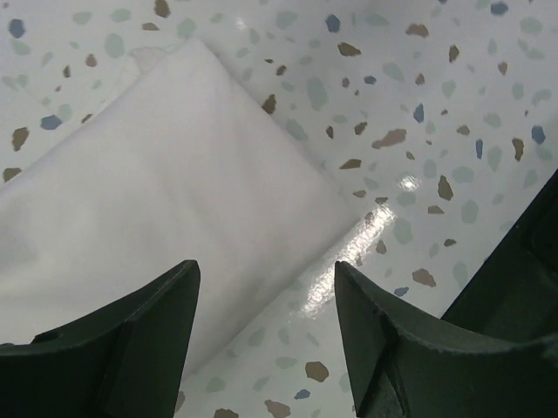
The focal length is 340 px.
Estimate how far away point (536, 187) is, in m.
0.281
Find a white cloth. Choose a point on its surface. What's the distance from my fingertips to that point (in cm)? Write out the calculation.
Where the fingertips would meet: at (265, 268), depth ≈ 14.8 cm
White cloth: at (183, 173), depth ≈ 25.0 cm
Ahead = object depth - fingertip depth = 25.0 - 14.8 = 10.2 cm
Right of the fingertips ≈ -6.6 cm
Down from the fingertips ≈ -5.3 cm
Straight-line distance = √(ahead² + right² + down²) = √(10.2² + (-6.6)² + (-5.3)²) = 13.3 cm
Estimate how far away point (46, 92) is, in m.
0.264
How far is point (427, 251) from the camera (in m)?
0.271
